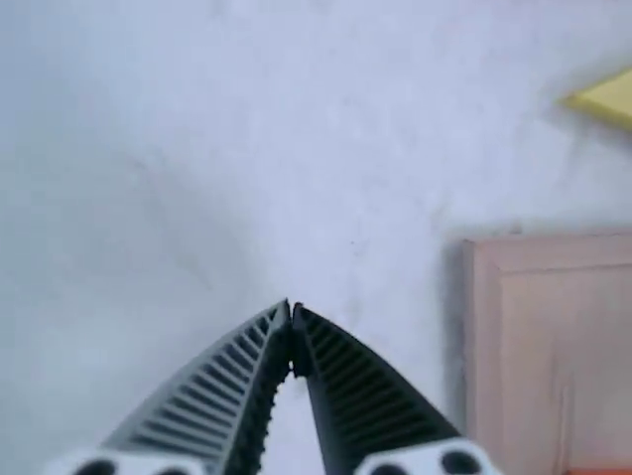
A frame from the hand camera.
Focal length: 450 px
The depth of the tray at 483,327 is 14.6 cm.
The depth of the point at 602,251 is 14.3 cm.
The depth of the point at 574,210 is 14.2 cm.
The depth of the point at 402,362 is 14.8 cm.
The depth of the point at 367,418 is 8.8 cm.
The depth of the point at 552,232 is 14.3 cm.
